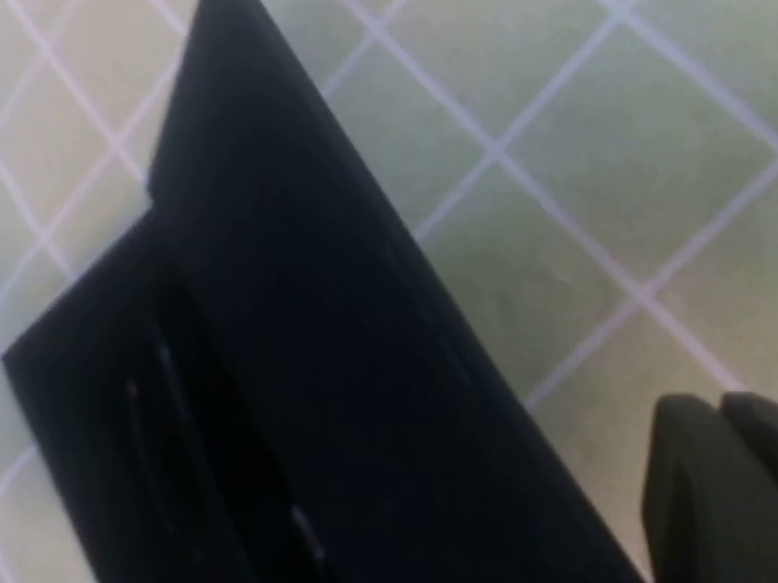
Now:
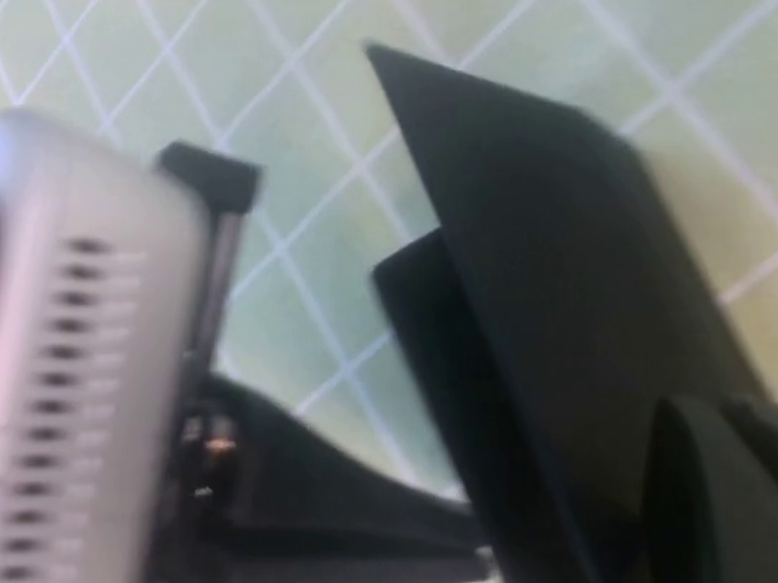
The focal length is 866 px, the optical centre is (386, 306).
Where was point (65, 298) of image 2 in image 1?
out of view
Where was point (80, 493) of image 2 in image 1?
out of view
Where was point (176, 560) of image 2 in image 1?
out of view
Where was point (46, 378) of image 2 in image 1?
out of view
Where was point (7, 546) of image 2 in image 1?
out of view
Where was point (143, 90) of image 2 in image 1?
out of view
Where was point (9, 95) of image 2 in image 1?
out of view
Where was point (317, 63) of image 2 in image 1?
[3, 144]
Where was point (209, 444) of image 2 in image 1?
out of view
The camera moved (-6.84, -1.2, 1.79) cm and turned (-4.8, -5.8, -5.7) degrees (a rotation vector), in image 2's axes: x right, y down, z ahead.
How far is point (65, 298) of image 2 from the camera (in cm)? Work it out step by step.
Same point in image 1: out of view, so can't triangulate
Estimated depth ≈ 8.5 cm
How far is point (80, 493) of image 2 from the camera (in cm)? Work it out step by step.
Same point in image 1: out of view, so can't triangulate
Estimated depth ≈ 8.9 cm
